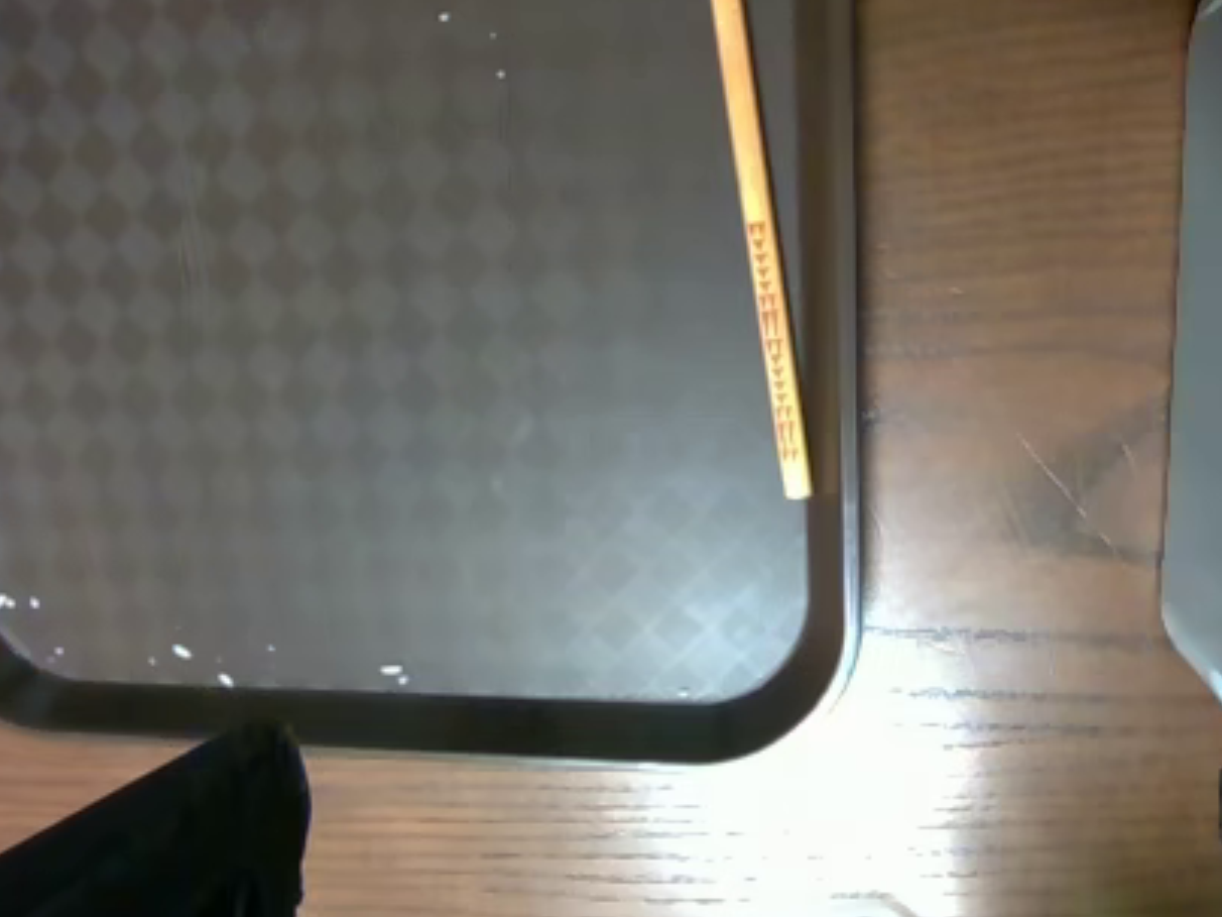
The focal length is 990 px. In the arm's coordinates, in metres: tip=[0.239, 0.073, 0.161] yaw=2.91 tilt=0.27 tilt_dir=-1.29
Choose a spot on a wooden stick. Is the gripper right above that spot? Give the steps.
Wooden stick: pixel (775, 295)
Where the gripper would land: (839, 448)
Error right in the image ≈ -0.018 m
Error up in the image ≈ 0.040 m
Image right, in the arm's axes = (cos(yaw), sin(yaw)) = (cos(2.91), sin(2.91)) = (-0.973, 0.230)
Image up, in the arm's axes = (-sin(yaw), cos(yaw)) = (-0.230, -0.973)
Move = error right · image right + error up · image up = -0.018 · (-0.973, 0.230) + 0.040 · (-0.230, -0.973) = (0.008, -0.043) m
Target = tip + move = (0.239, 0.073) + (0.008, -0.043) = (0.247, 0.030) m
Distance to move = √(0.008² + (-0.043)²) = 0.044 m
Lined up (within 0.02 m)? 0.044 ≥ 0.02, so no
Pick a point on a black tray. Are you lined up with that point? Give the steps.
Black tray: pixel (264, 222)
Where the gripper would land: (839, 448)
Error right in the image ≈ -0.160 m
Error up in the image ≈ 0.058 m
Image right, in the arm's axes = (cos(yaw), sin(yaw)) = (cos(2.91), sin(2.91)) = (-0.973, 0.230)
Image up, in the arm's axes = (-sin(yaw), cos(yaw)) = (-0.230, -0.973)
Move = error right · image right + error up · image up = -0.160 · (-0.973, 0.230) + 0.058 · (-0.230, -0.973) = (0.142, -0.093) m
Target = tip + move = (0.239, 0.073) + (0.142, -0.093) = (0.381, -0.020) m
Distance to move = √(0.142² + (-0.093)²) = 0.170 m
Lined up (within 0.02 m)? 0.170 ≥ 0.02, so no
